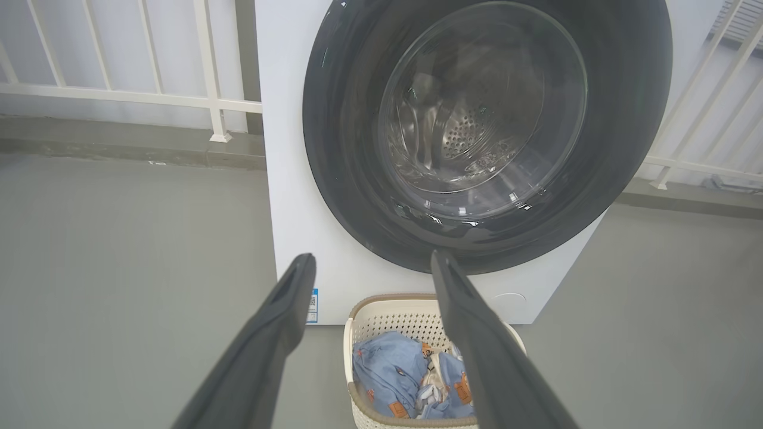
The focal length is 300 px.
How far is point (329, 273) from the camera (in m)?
0.533
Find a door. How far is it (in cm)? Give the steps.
Location: (334, 149)
Edge pixels: (304, 137), (654, 137)
Span in the image = 654 - 304 = 350 px
True span ≈ 46.9 cm
Depth = focal length * true span / span in the image = 300 * 46.9 / 350 = 40.2 cm
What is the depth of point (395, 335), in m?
0.541
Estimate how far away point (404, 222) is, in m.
0.456
